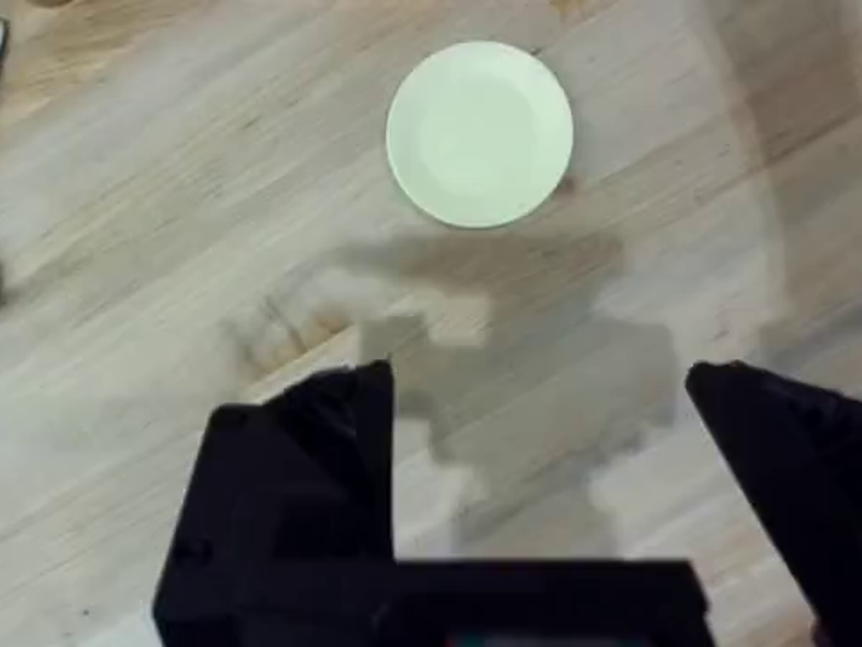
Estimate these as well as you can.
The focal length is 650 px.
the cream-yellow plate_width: 114 millimetres
